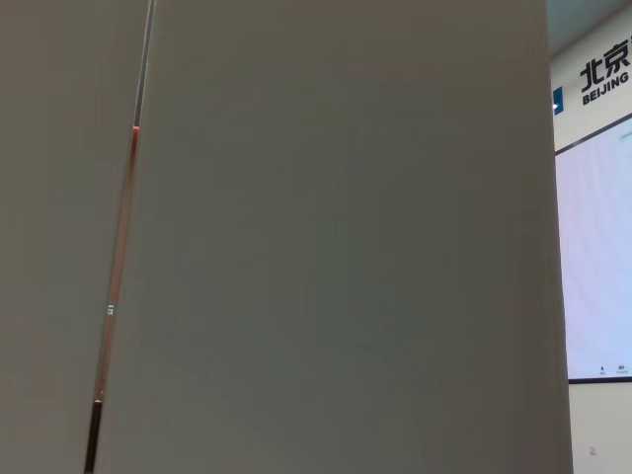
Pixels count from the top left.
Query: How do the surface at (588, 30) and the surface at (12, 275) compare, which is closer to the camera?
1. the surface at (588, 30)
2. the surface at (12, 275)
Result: 2
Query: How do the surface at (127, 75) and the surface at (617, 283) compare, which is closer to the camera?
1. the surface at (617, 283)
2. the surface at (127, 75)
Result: 2
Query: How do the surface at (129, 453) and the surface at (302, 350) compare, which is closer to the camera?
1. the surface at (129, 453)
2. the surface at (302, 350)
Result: 1
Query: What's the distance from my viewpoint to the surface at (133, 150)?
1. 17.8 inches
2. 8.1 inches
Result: 1
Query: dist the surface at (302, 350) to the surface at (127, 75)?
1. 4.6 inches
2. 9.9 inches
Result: 2
